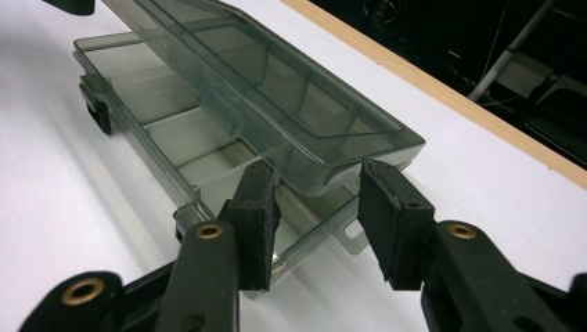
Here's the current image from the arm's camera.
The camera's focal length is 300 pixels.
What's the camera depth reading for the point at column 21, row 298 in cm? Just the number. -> 13.1
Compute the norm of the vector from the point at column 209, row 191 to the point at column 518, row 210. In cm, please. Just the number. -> 23.5
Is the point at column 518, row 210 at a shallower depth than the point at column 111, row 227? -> No.
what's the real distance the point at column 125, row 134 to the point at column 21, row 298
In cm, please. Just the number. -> 10.2
